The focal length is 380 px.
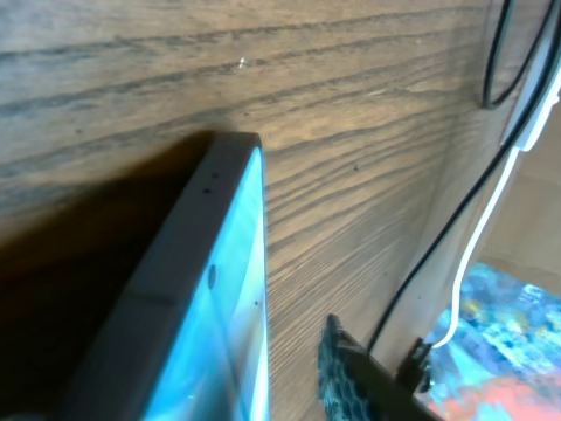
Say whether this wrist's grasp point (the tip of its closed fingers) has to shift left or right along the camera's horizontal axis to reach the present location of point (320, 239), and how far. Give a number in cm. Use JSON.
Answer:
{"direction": "right", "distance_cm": 2.1}

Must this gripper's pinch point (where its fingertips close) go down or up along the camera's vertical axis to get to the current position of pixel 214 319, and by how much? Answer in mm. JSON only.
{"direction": "up", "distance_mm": 16}

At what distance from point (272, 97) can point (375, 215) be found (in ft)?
0.346

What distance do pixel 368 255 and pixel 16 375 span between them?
0.160 m

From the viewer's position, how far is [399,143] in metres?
0.165

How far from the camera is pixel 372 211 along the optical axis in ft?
0.564

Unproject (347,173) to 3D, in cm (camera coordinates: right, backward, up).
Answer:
(2.3, -13.5, 1.3)

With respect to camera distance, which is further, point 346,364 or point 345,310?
point 345,310

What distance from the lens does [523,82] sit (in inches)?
14.21

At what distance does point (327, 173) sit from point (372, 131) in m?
0.028

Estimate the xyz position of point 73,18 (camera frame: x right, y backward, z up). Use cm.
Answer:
(-2.7, -4.8, 2.5)

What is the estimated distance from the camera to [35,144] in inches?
1.99

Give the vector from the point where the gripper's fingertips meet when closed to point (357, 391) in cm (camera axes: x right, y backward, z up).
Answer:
(1.9, 3.1, 0.4)

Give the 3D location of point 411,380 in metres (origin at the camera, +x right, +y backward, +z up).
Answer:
(0.163, -0.478, -0.211)

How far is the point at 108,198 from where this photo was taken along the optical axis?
6.3 centimetres

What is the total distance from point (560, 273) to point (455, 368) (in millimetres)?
347

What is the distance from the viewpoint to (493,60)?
8.29 inches

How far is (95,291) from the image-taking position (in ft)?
0.223

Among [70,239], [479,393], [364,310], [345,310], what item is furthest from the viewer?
[479,393]

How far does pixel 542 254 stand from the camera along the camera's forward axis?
78.2 centimetres

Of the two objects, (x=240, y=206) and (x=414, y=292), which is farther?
(x=414, y=292)

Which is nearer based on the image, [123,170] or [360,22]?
[123,170]

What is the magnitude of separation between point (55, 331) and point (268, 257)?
0.203 feet

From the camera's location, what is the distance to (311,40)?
90 millimetres

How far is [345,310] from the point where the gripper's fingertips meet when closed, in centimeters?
11.5

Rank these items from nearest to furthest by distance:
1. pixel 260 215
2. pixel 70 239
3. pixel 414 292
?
pixel 70 239 → pixel 260 215 → pixel 414 292

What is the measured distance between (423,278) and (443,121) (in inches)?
7.88
